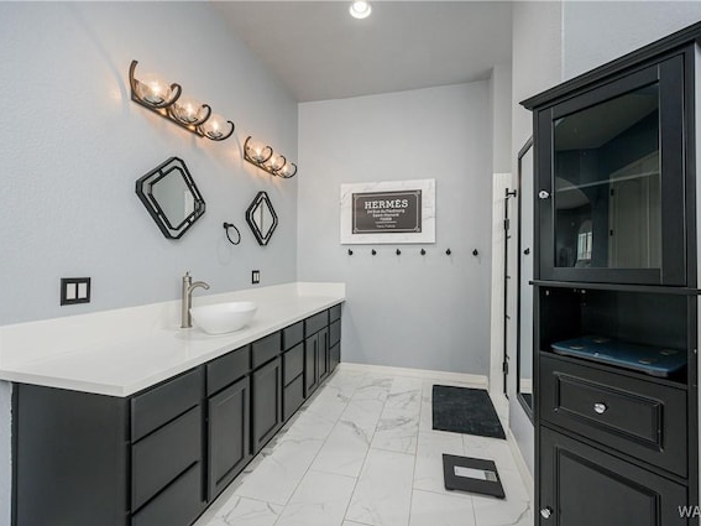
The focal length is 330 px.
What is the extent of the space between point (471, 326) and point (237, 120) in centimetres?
288

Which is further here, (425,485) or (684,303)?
(425,485)

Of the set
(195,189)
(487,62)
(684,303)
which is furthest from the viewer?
(487,62)

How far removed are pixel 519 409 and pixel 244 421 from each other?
66.8 inches

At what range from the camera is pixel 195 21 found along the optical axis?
222 cm

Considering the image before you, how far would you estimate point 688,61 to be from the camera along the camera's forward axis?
2.82ft

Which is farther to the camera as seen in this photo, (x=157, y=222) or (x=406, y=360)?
(x=406, y=360)

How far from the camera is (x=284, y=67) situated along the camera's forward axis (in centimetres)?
309

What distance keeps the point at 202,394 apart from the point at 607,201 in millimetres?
1792

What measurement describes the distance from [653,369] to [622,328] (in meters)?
0.42

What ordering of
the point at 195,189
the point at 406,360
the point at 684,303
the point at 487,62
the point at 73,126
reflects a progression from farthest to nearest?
the point at 406,360
the point at 487,62
the point at 195,189
the point at 73,126
the point at 684,303

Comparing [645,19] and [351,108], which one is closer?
[645,19]

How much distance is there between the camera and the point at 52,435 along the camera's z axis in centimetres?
121

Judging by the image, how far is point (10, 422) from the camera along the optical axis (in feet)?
4.12

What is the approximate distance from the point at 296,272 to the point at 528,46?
2.85 m

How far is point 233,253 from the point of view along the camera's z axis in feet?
8.56

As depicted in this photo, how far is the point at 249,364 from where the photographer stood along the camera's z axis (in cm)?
184

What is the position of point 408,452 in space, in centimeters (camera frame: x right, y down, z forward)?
(38, 123, 213)

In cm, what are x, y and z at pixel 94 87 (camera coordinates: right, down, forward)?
(-121, -83, 156)

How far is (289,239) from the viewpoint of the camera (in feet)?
11.8

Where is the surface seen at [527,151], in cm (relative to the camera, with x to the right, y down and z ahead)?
(108, -68, 199)

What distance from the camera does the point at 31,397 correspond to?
1241 mm

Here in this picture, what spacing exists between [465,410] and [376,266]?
160 centimetres
